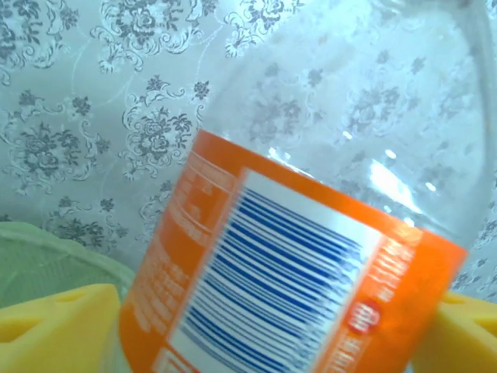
From the end effector fingertips to the orange label @ (296, 272) it is 3.2 cm.
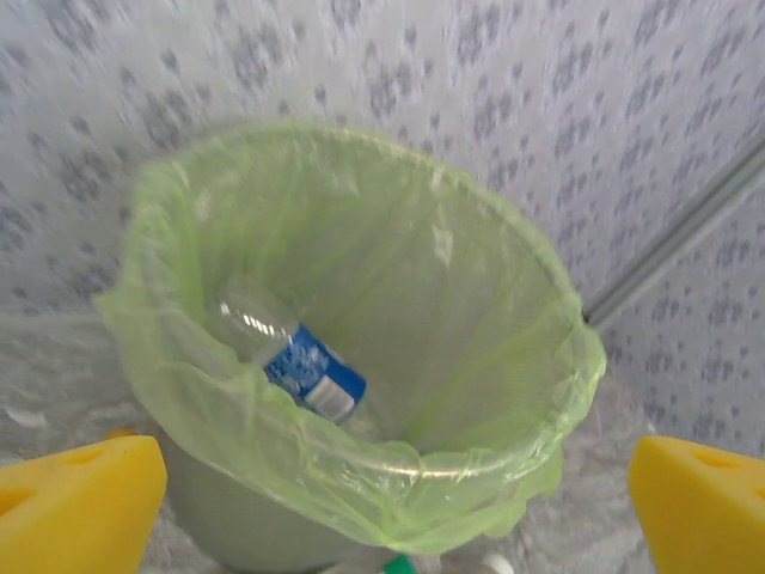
From the end effector fingertips to the green liner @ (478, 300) it is 28.9 cm.
